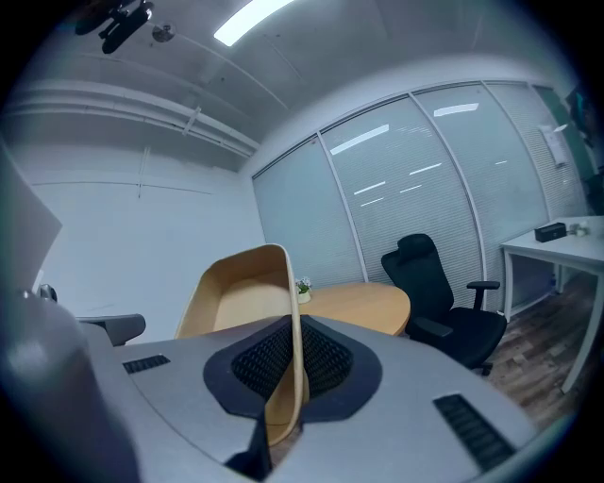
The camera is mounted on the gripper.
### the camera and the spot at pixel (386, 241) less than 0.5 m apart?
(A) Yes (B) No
(B)

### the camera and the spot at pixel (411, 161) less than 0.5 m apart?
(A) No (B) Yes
(A)

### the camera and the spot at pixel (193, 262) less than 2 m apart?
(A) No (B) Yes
(B)

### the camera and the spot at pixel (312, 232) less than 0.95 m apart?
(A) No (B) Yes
(A)

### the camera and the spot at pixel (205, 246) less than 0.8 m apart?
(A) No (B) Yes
(A)

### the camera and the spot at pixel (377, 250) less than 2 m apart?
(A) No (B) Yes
(B)

